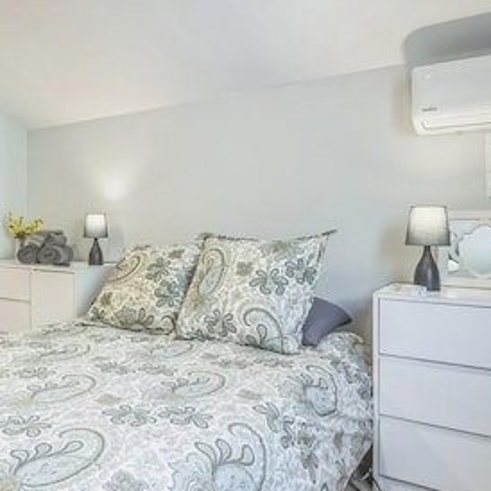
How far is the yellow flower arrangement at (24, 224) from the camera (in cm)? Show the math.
Edge pixels: (4, 220), (42, 227)
Physical span ~ 30.4 cm
Span in the image = sqrt((42 - 4)**2 + (227 - 220)**2) = 39 px
Focal length ~ 510 px
Depth = focal length * physical span / span in the image = 510 * 30.4 / 39 = 397.5 cm
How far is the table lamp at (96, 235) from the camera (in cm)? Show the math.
Edge pixels: (96, 213), (96, 266)
Physical span ~ 36.2 cm
Span in the image = 266 - 213 = 53 px
Depth = focal length * physical span / span in the image = 510 * 36.2 / 53 = 348.3 cm
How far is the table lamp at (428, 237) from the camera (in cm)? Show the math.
Edge pixels: (429, 205), (429, 291)
Physical span ~ 37.7 cm
Span in the image = 291 - 205 = 86 px
Depth = focal length * physical span / span in the image = 510 * 37.7 / 86 = 223.6 cm
